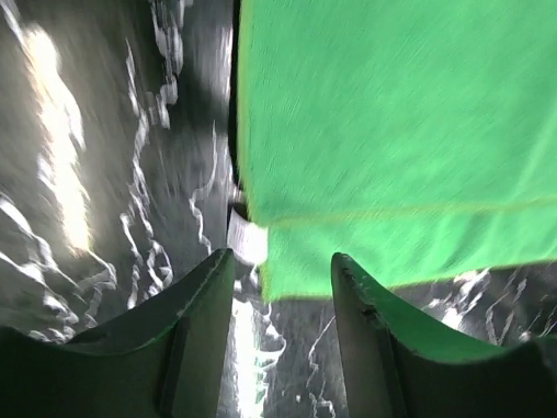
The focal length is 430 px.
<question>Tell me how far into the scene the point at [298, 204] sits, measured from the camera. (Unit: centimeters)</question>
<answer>Approximately 22.5 cm.</answer>
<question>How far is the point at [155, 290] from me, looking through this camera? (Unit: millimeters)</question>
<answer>Roughly 234 mm from the viewpoint.</answer>
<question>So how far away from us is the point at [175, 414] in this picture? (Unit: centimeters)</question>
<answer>Depth: 7.2 cm.</answer>
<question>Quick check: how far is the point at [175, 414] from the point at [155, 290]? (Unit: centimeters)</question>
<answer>Around 17.0 cm.</answer>
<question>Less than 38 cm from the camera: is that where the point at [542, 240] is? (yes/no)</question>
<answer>yes</answer>
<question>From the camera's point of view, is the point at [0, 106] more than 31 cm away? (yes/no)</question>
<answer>no</answer>
